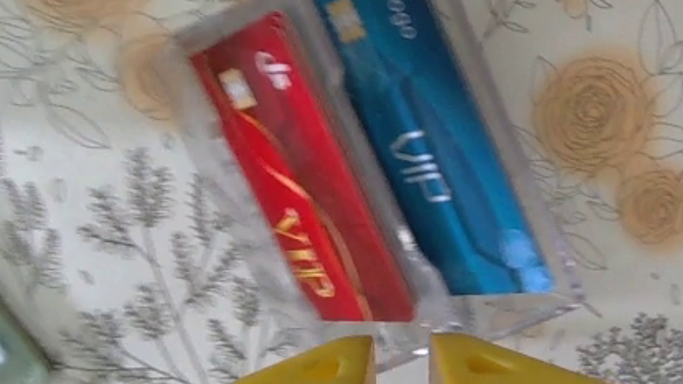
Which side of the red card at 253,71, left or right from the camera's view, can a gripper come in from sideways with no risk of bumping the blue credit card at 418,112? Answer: Left
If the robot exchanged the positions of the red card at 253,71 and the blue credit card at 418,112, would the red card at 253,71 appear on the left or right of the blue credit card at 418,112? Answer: Right
